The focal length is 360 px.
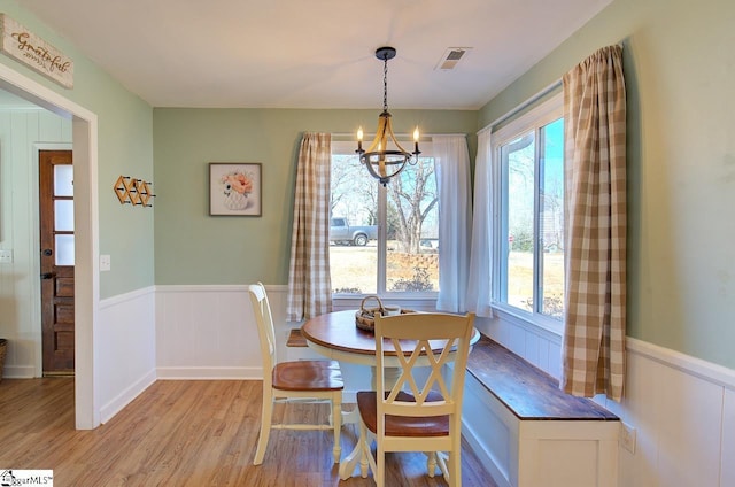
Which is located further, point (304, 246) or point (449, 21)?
point (304, 246)

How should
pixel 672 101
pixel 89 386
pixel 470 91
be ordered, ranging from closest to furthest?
pixel 672 101, pixel 89 386, pixel 470 91

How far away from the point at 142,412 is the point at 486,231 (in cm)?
307

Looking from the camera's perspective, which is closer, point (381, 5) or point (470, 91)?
point (381, 5)

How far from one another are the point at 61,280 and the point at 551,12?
14.3 ft

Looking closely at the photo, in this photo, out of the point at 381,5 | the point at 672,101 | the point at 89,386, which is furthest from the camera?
the point at 89,386

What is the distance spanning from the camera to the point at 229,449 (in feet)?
7.53

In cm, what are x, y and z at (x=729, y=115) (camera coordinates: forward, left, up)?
(129, -128, 45)

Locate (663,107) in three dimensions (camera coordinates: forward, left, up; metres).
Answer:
(1.54, -1.25, 0.58)

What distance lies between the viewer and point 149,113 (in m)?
3.30

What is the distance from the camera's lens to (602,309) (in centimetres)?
171

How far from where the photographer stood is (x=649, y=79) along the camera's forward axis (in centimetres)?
161

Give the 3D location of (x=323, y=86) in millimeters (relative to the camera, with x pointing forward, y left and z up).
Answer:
(2875, 349, 1236)

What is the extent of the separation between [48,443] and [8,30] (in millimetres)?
2404

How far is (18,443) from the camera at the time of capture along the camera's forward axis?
2301mm

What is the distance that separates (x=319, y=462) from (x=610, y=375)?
1.65 meters

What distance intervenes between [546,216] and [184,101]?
312 cm

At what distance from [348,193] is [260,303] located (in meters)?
1.61

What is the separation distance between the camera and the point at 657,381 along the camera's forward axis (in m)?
1.56

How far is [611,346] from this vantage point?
1.70m

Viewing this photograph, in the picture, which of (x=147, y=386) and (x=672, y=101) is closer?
(x=672, y=101)

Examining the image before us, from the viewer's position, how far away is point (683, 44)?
1455 millimetres

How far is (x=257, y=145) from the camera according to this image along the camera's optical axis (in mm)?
3365
